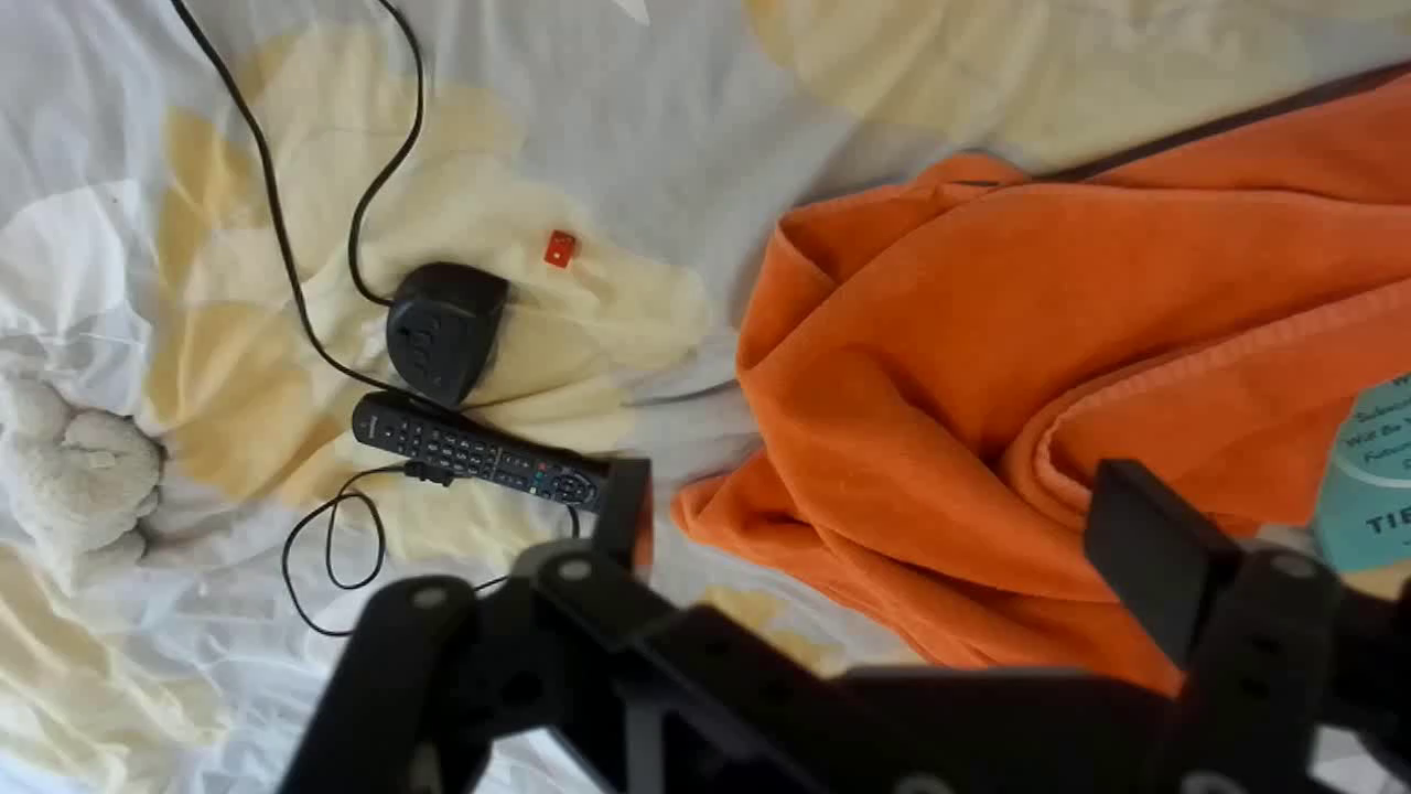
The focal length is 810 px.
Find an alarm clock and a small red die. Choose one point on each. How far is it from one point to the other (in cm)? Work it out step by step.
Alarm clock: pixel (445, 331), depth ≈ 52.6 cm
Small red die: pixel (559, 248), depth ≈ 49.8 cm
Gap in the image plane ≈ 9.3 cm
Depth gap = 52.6 - 49.8 = 2.8 cm
Straight-line distance = √(gap in the image plane² + depth gap²) = √(9.3² + 2.8²) = 9.7 cm
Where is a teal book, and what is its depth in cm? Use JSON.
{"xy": [1372, 474], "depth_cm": 50.5}
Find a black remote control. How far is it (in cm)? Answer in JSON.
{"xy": [480, 454], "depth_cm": 59.6}
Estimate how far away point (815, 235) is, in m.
0.46
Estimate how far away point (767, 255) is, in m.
0.46
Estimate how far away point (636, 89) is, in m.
0.45
